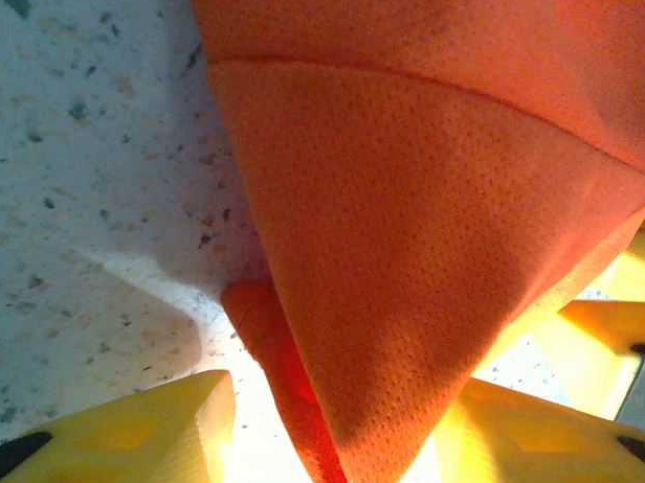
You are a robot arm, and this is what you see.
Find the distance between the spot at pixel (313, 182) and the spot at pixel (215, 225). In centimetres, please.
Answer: 2.8
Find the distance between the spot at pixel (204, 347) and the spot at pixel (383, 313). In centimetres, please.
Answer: 4.8
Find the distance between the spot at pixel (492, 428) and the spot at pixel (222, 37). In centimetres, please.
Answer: 7.6
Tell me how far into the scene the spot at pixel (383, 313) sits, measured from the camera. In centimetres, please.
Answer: 7.2
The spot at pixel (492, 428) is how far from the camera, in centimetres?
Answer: 6.5
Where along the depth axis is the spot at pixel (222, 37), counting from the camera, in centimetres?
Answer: 6.5
